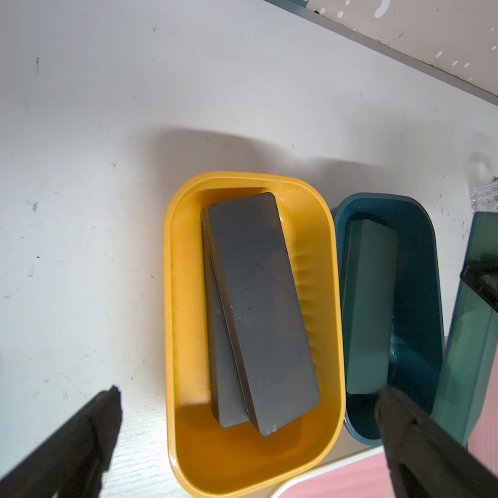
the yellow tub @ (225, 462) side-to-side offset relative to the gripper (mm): 21 left
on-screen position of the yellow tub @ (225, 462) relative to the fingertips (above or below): below
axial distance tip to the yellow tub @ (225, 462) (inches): 2.8
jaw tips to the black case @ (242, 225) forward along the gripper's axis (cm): 16.4
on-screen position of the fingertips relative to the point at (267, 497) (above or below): above
